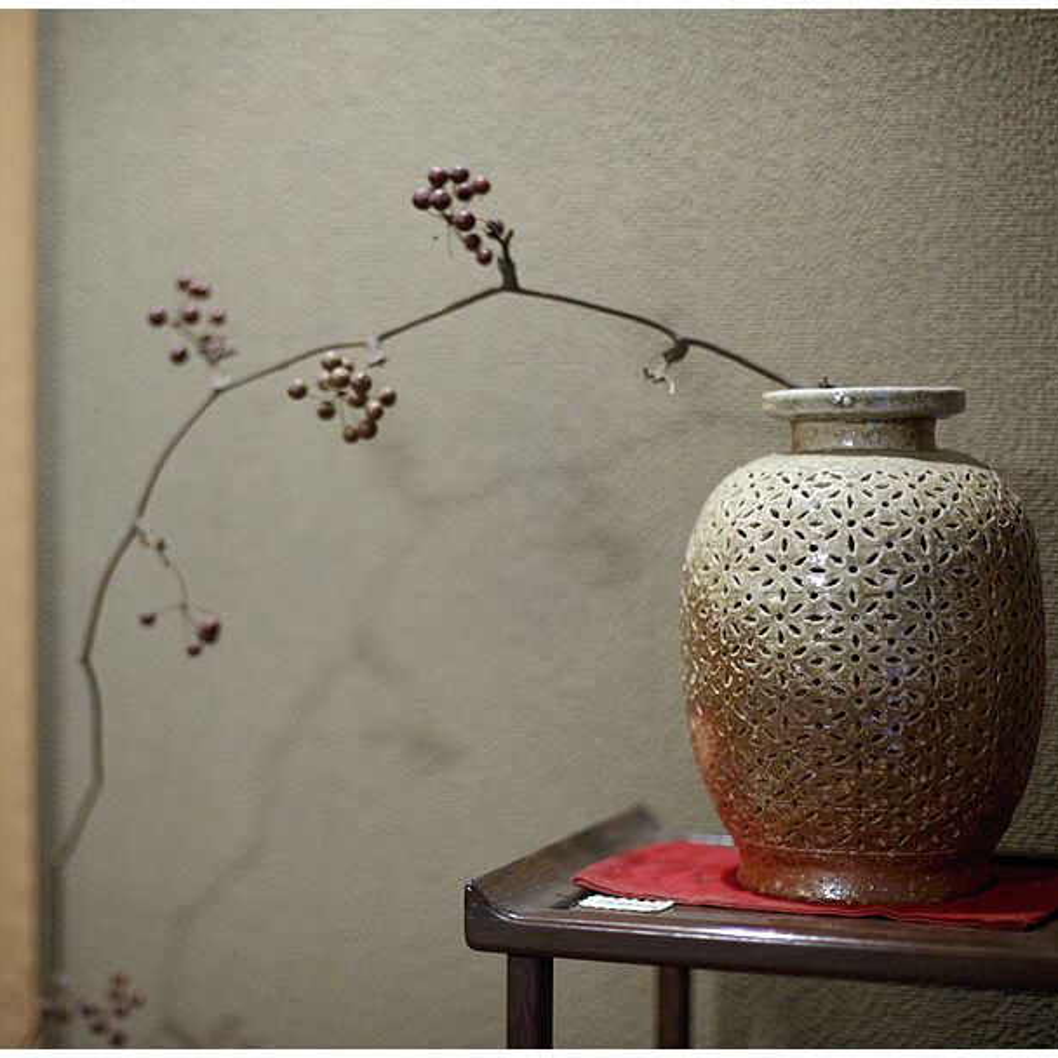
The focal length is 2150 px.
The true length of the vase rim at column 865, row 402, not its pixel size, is 10.5 cm.
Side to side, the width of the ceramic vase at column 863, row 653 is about 18.0 cm.
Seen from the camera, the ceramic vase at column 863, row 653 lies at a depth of 106.9 cm.
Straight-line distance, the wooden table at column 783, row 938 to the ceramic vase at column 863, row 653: 14.7 cm.
